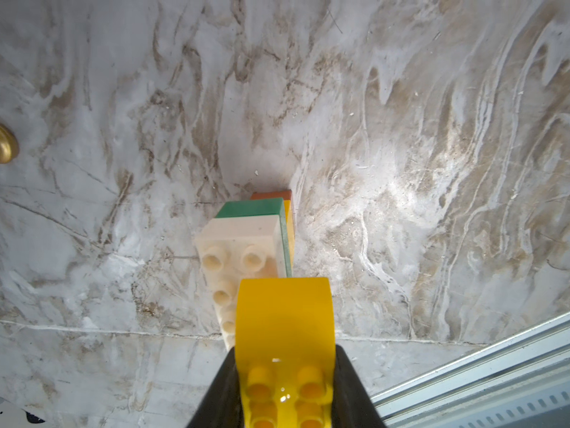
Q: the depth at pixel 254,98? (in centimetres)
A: approx. 16.3 cm
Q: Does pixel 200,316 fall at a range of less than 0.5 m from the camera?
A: yes
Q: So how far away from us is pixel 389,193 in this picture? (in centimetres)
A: approx. 18.0 cm
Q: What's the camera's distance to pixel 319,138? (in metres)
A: approx. 0.169 m
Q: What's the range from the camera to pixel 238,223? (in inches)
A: approx. 4.1 in
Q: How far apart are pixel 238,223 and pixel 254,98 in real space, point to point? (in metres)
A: approx. 0.097 m
